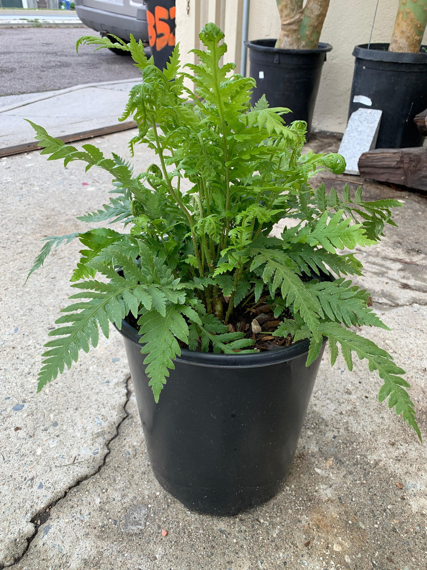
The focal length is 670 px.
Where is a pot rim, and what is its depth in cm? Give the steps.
Location: (224, 357)
Endpoints: (120, 333), (325, 342)
Size in pixels = sqrt((325 - 120)**2 + (342 - 333)**2) = 205 px
Physical size ~ 26.6 cm
Distance = focal length * physical size / size in pixels = 670 * 26.6 / 205 = 86.9 cm
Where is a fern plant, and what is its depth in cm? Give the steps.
Location: (217, 231)
Endpoints: (32, 123), (419, 431)
Size in pixels = sqrt((419 - 32)**2 + (431 - 123)**2) = 495 px
Physical size ~ 64.8 cm
Distance = focal length * physical size / size in pixels = 670 * 64.8 / 495 = 87.7 cm
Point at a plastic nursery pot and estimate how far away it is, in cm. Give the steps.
Location: (224, 423)
Endpoints: (148, 454), (312, 385)
Size in pixels = sqrt((312 - 148)**2 + (454 - 385)**2) = 178 px
Physical size ~ 25.8 cm
Distance = focal length * physical size / size in pixels = 670 * 25.8 / 178 = 97.1 cm
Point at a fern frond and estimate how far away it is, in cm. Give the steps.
Location: (89, 322)
Endpoints: (37, 388), (131, 282)
Size in pixels = sqrt((131 - 37)**2 + (388 - 282)**2) = 142 px
Physical size ~ 17.3 cm
Distance = focal length * physical size / size in pixels = 670 * 17.3 / 142 = 81.6 cm
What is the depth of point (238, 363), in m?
0.859
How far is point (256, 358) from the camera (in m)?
0.861
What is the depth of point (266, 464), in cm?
102.0
